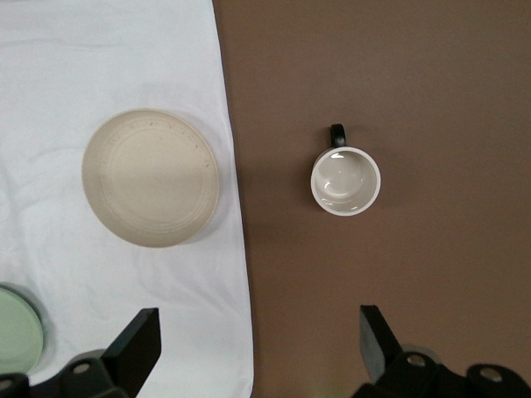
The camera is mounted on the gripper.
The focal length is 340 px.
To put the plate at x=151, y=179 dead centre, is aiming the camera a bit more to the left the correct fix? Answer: yes
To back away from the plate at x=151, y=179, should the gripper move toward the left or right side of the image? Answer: right
